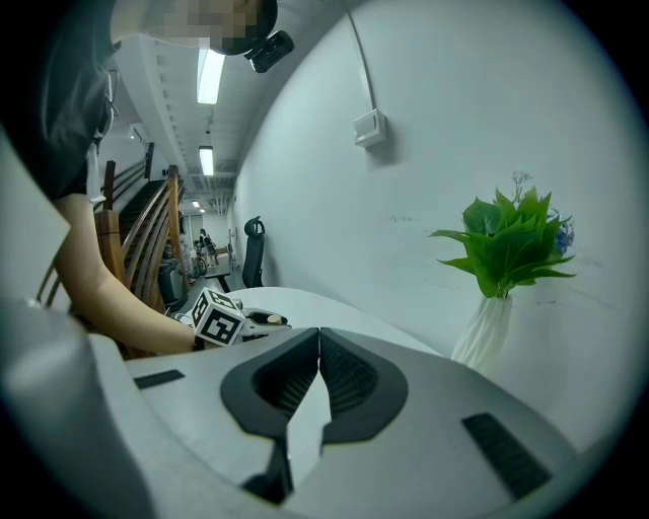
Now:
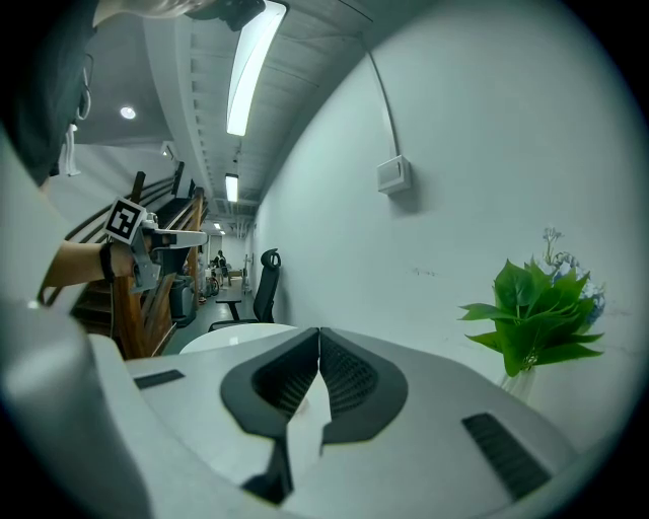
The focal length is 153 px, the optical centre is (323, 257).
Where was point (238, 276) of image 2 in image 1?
[224, 252]
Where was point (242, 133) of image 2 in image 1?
[214, 101]
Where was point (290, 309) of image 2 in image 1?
[279, 274]
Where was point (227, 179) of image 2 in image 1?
[201, 152]
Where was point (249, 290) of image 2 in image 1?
[237, 265]
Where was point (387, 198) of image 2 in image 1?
[364, 151]
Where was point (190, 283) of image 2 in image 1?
[176, 265]
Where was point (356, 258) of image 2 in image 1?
[337, 213]
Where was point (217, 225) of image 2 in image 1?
[196, 203]
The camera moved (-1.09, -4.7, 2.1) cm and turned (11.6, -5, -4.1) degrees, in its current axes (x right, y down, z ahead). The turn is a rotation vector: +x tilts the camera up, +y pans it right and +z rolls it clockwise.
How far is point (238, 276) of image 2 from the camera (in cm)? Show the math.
Same point in image 1: (224, 252)
Lens distortion: too large to triangulate
Depth: about 374.1 cm
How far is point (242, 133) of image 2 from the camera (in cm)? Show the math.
Same point in image 1: (214, 101)
Lens distortion: too large to triangulate
Depth: about 109.3 cm
